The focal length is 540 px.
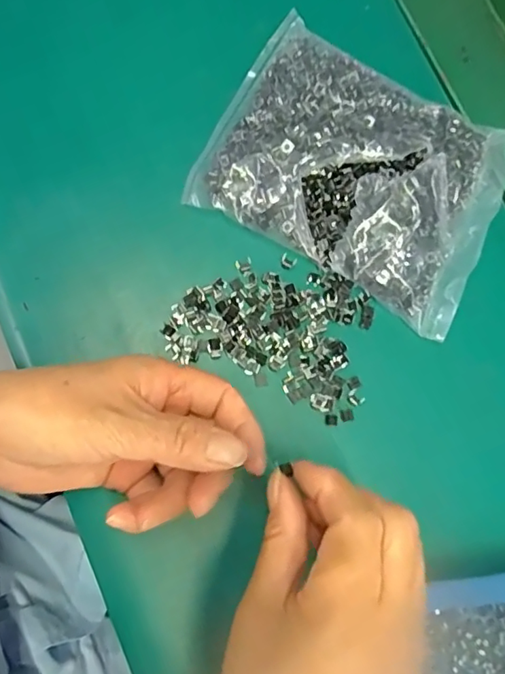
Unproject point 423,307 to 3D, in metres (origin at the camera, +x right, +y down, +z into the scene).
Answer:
(0.095, -0.016, 0.312)

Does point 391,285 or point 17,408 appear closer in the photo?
point 17,408

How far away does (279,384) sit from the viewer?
30.4 centimetres

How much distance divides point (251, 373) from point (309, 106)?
15.7 centimetres

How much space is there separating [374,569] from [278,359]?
0.132 m

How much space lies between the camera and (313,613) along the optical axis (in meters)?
0.190

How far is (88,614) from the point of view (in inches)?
15.17

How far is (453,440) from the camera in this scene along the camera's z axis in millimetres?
354

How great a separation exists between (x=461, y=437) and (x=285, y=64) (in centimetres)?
25.4

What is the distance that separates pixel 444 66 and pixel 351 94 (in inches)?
3.12

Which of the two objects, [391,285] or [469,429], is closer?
[391,285]

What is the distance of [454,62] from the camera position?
1.154ft

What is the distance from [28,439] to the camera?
216mm

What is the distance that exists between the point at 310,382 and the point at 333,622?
0.454ft

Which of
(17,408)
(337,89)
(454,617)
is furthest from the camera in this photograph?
(337,89)

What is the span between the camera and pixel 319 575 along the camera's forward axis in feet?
0.640

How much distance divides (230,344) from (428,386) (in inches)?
5.51

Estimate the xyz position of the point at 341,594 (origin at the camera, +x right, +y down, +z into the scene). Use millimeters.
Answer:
(31, 90, 190)

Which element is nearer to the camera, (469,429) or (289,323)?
(289,323)

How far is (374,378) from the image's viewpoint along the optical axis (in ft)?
1.128

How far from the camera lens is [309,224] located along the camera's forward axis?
0.312 meters

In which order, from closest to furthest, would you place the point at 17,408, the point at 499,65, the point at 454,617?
the point at 17,408 < the point at 454,617 < the point at 499,65

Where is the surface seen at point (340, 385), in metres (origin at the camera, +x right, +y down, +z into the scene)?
(0.048, 0.027, 0.306)
